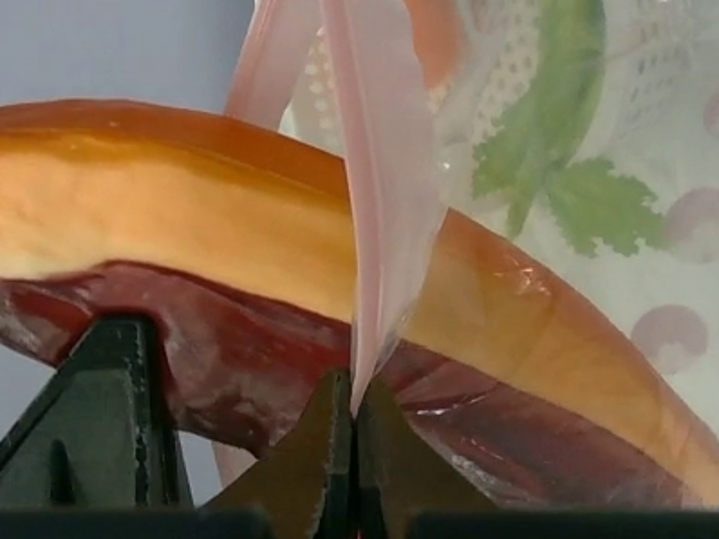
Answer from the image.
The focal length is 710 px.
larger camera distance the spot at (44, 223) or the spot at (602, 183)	the spot at (602, 183)
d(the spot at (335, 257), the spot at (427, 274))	2.1 centimeters
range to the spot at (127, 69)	60.0 centimeters
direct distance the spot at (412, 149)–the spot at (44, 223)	8.2 centimeters
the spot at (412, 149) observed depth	15.7 centimeters
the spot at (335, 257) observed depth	15.0 centimeters
